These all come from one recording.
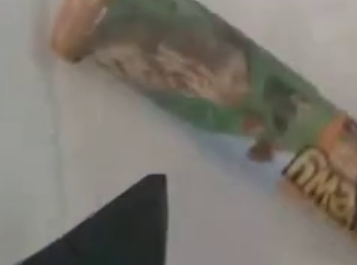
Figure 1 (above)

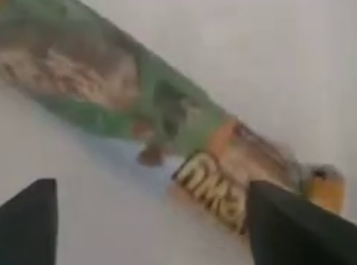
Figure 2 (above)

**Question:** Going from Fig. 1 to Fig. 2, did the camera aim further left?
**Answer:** No.

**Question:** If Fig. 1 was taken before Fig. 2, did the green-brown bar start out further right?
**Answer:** Yes.

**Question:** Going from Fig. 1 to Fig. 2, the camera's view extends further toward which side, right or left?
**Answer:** Right.

